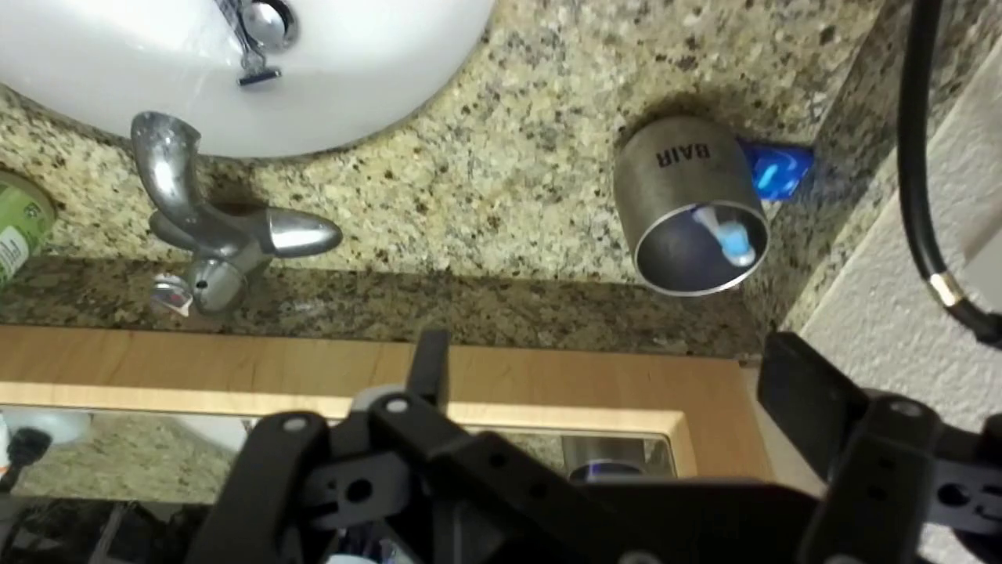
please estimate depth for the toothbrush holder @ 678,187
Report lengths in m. Estimated at 0.330 meters.
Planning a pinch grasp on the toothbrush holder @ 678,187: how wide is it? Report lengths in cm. Just about 8.0 centimeters.
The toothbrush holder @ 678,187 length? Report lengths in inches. Probably 4.6 inches.
